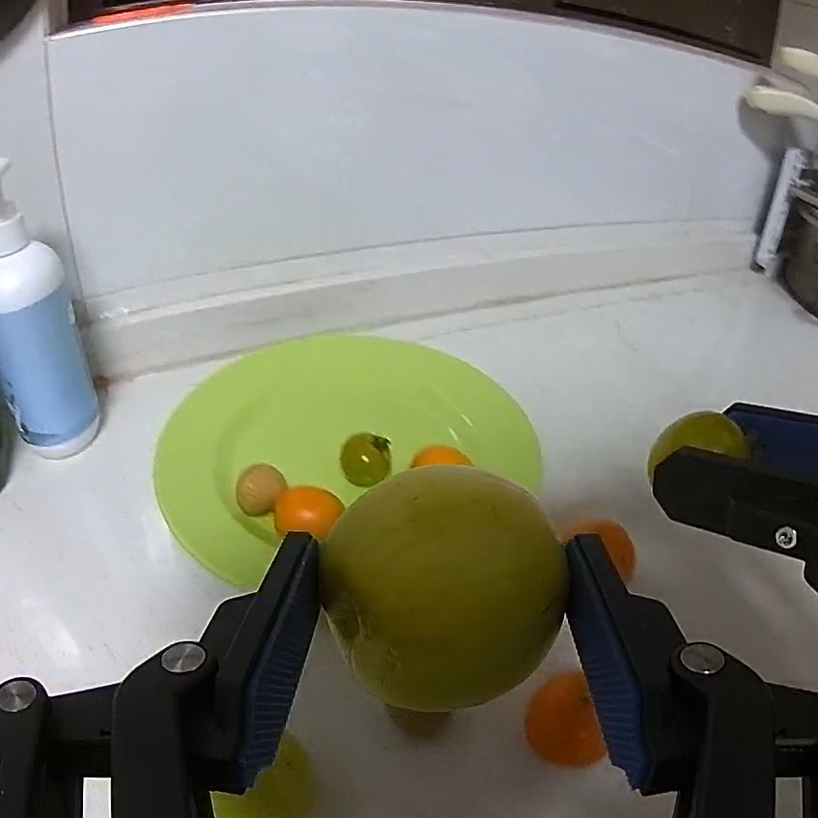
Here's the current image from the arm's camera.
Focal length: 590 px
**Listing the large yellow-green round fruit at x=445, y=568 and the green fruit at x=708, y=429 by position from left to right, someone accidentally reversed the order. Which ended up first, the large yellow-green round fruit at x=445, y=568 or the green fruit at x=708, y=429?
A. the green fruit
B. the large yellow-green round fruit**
A

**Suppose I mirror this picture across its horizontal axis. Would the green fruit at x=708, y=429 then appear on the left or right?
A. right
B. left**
A

